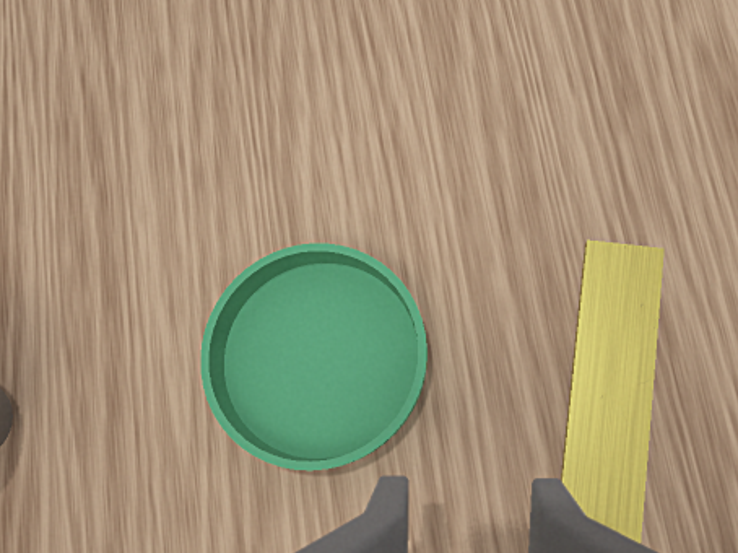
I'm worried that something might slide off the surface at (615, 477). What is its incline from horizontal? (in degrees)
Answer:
0 degrees
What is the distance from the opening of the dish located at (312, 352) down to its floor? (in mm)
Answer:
12 millimeters
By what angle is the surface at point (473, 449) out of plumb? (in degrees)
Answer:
90 degrees
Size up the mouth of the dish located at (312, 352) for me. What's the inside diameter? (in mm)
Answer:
75 millimeters
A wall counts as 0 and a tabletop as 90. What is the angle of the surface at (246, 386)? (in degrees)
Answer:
90 degrees
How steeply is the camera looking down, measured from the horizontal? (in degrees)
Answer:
71 degrees
